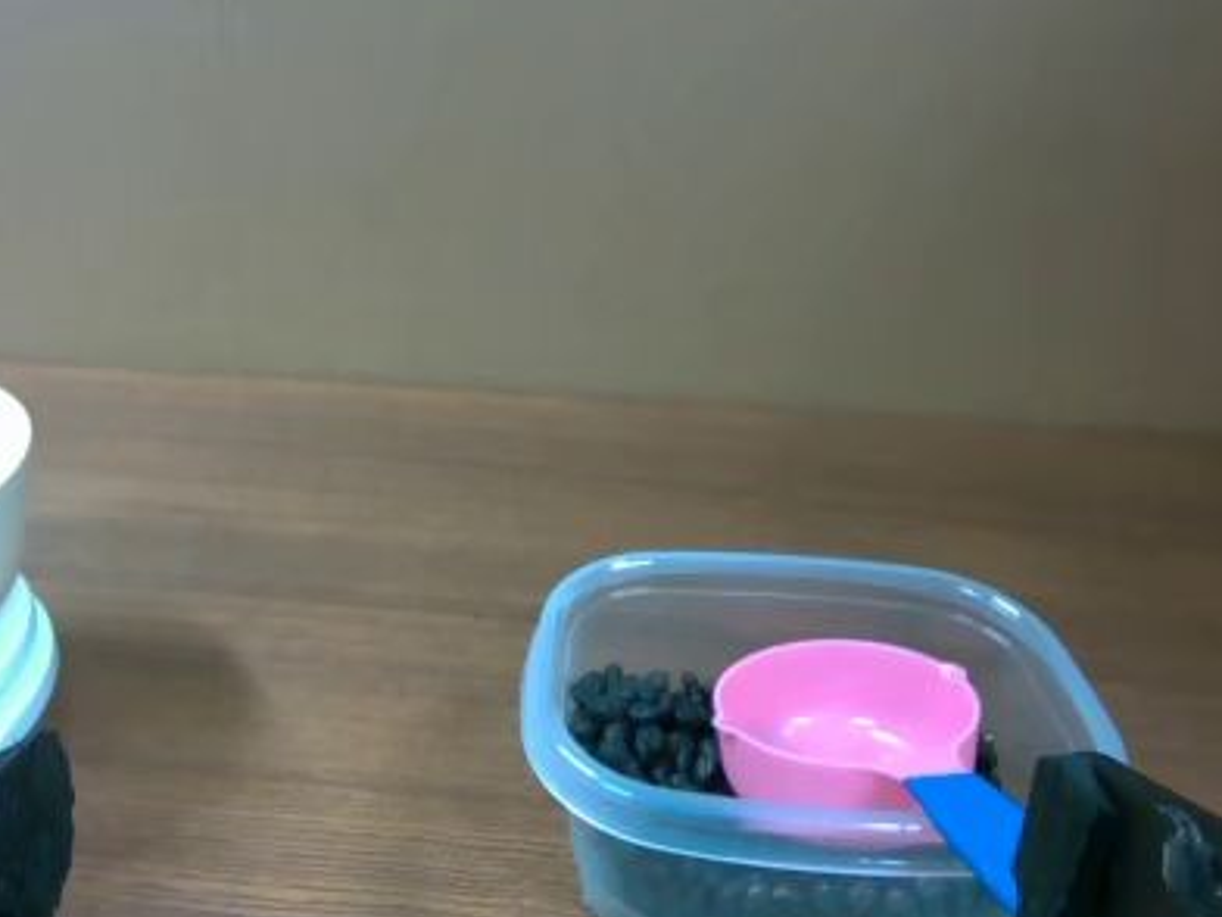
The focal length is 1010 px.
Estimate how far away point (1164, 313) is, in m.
0.61
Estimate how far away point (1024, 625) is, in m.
0.32
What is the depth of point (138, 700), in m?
0.37
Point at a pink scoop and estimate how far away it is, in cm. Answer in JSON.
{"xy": [846, 715], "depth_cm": 31.0}
